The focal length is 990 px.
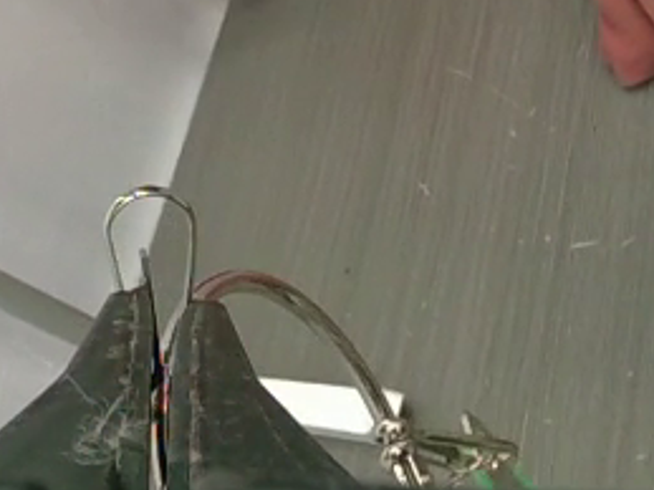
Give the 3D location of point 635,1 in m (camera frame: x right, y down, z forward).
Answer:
(0.173, -0.139, 0.589)

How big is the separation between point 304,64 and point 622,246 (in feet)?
1.21

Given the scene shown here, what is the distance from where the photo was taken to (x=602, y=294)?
22.86 inches

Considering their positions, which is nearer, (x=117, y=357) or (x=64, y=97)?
(x=117, y=357)

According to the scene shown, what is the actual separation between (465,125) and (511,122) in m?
0.04

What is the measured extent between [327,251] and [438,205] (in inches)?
3.84

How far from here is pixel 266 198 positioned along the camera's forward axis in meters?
0.82

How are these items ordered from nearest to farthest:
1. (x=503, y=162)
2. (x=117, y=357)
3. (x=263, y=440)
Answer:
(x=263, y=440) < (x=117, y=357) < (x=503, y=162)

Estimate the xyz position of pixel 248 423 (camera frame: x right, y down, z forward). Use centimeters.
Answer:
(-0.8, 1.7, 9.6)

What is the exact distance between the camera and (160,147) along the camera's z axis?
3.130 ft

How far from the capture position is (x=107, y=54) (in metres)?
0.92

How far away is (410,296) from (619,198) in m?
0.15

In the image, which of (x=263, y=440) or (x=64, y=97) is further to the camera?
(x=64, y=97)

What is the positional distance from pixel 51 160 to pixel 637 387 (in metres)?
0.54

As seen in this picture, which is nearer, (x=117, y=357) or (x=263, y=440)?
(x=263, y=440)

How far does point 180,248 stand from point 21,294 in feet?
0.87

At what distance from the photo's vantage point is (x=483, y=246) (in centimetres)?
65.0

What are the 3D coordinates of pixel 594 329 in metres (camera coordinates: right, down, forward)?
(0.144, 0.046, 0.574)

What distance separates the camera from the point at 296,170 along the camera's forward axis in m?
0.81

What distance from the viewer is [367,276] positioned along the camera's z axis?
2.321 ft

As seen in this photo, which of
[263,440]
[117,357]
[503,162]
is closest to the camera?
[263,440]

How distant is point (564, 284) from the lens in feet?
1.97

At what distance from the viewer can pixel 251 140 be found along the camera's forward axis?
870 millimetres
